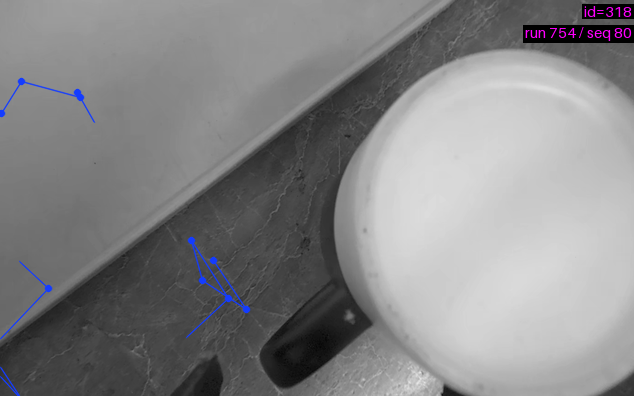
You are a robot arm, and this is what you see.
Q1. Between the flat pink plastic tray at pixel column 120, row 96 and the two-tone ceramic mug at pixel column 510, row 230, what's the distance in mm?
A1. About 191 mm.

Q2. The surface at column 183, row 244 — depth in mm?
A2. That's 164 mm.

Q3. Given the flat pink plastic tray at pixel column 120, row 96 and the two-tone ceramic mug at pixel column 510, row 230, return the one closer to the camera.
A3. Pretty sure it's the two-tone ceramic mug.

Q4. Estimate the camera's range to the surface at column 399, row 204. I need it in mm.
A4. The depth is 62 mm.

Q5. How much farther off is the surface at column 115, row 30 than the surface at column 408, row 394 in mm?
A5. Just about 23 mm.

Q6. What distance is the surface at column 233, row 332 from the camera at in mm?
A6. 158 mm, roughly.

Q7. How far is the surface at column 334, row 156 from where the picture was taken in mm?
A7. The surface at column 334, row 156 sits about 166 mm away.

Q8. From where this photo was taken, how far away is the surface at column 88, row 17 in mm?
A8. Around 176 mm.

